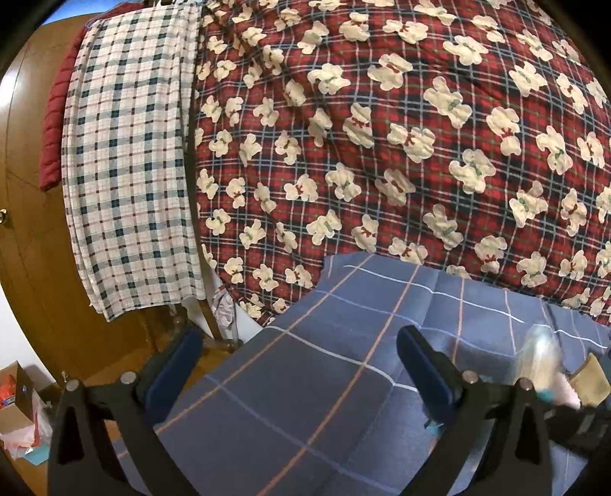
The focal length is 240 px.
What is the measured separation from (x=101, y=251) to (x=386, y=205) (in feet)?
2.339

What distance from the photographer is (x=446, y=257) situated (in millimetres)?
352

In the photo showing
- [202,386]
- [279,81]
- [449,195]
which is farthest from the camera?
[279,81]

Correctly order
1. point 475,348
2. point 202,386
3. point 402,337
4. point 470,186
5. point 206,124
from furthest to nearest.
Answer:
point 206,124
point 470,186
point 475,348
point 202,386
point 402,337

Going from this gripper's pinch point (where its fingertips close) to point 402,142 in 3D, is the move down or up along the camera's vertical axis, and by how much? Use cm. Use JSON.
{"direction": "up", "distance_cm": 21.6}

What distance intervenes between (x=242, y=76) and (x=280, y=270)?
0.512 meters

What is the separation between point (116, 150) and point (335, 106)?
0.543 metres

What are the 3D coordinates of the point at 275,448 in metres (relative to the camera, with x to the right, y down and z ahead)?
(-0.016, 0.130, 0.122)

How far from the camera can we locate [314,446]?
0.124 m

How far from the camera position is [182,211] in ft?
1.890

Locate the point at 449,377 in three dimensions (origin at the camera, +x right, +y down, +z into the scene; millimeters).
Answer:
(54, 42, 64)

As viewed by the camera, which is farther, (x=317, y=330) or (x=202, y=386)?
(x=317, y=330)

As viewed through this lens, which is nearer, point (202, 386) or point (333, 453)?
point (333, 453)

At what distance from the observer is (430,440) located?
11.7cm

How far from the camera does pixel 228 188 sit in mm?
557

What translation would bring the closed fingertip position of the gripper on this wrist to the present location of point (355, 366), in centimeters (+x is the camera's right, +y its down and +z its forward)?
(5.1, 6.1, 6.2)

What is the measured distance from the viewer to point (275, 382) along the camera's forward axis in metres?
0.179

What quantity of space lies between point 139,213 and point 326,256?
0.504 metres

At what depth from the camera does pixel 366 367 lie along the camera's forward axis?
189 mm

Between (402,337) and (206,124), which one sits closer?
(402,337)

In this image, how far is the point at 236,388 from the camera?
0.171m

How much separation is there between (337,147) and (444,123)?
0.651 ft

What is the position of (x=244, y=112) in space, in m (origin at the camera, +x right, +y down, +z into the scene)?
(-0.130, -0.351, 0.462)

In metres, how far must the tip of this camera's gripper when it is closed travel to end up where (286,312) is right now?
0.150

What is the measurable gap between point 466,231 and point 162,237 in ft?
2.314

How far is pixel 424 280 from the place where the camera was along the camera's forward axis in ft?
1.099

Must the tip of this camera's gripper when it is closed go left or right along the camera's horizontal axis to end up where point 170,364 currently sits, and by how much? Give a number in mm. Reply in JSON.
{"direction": "left", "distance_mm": 50}
